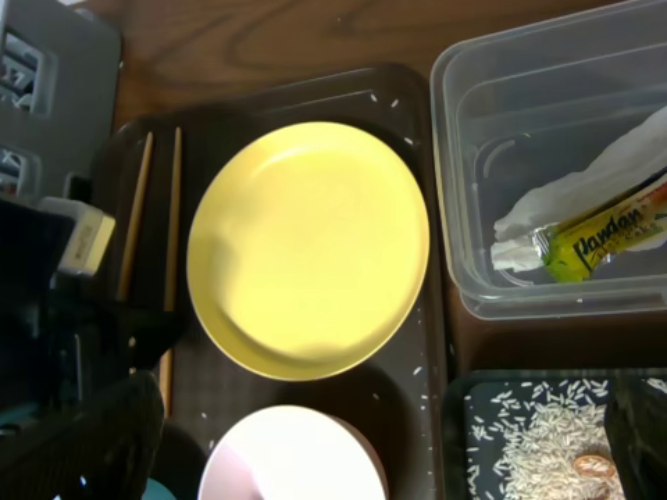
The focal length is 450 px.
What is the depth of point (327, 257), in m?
0.328
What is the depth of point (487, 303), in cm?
29.1
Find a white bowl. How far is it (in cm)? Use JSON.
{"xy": [291, 456], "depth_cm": 30.5}
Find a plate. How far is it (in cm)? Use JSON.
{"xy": [309, 238], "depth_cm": 33.6}
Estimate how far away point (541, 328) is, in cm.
28.2
